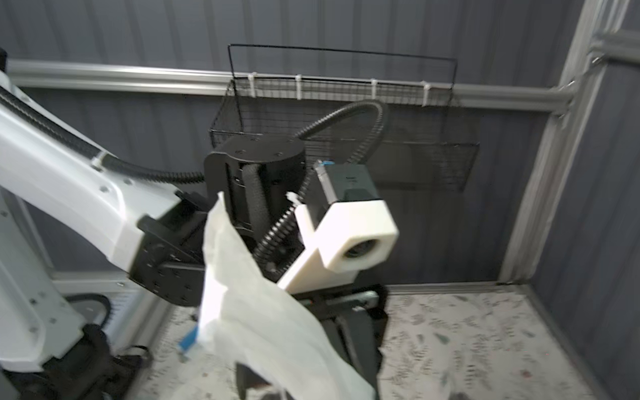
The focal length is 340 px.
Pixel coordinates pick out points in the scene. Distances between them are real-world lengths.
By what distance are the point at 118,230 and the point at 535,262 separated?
0.764 metres

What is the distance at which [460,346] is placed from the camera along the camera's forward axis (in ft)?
1.823

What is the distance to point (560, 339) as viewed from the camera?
556 mm

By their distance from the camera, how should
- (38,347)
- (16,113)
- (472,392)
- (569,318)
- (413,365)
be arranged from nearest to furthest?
(16,113) → (38,347) → (472,392) → (413,365) → (569,318)

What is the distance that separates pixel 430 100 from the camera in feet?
1.885

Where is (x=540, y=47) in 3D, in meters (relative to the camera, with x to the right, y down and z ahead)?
(0.385, -0.247, 0.553)

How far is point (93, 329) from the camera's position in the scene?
454 millimetres

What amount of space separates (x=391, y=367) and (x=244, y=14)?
1.862 ft

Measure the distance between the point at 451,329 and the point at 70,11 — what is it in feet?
2.519

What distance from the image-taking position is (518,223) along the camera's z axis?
0.688 m

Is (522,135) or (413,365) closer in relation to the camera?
(413,365)

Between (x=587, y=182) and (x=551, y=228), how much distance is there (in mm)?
128

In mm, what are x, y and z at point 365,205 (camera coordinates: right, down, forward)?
(23, 3, 160)

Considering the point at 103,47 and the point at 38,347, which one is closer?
the point at 38,347

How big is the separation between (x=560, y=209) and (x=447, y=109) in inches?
12.19

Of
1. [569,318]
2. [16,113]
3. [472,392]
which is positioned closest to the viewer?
[16,113]

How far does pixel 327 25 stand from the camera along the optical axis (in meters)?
0.558

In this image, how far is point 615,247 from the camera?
0.483 m

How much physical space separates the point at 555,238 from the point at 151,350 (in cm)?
77.6

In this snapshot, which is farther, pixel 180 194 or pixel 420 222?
pixel 420 222

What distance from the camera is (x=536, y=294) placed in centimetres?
68.5

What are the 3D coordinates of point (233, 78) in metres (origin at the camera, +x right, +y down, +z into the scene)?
(-0.130, -0.175, 0.569)

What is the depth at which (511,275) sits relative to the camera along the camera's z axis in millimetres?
731
